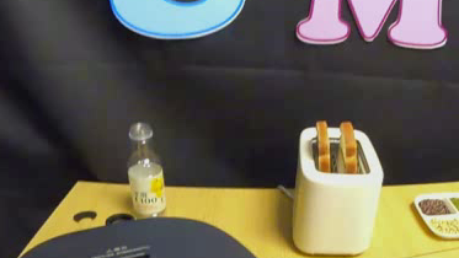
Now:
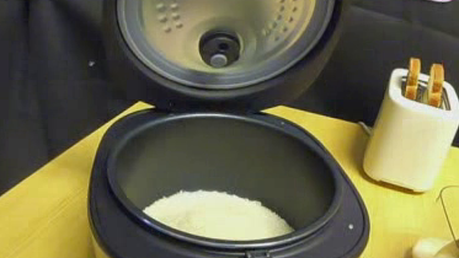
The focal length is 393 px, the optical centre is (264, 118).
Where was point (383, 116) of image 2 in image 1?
[301, 188]
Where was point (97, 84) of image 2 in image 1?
[5, 196]
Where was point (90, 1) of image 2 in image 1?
out of view
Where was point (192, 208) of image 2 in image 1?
out of view
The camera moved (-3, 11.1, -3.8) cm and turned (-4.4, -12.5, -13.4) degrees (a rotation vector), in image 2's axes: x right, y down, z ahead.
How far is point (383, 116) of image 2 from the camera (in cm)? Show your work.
Same point in image 1: (301, 188)
Lens distortion: too large to triangulate
Estimated depth ≈ 60.0 cm
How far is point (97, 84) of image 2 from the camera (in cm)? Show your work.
Same point in image 1: (5, 196)
Lens distortion: too large to triangulate
Estimated depth ≈ 92.2 cm
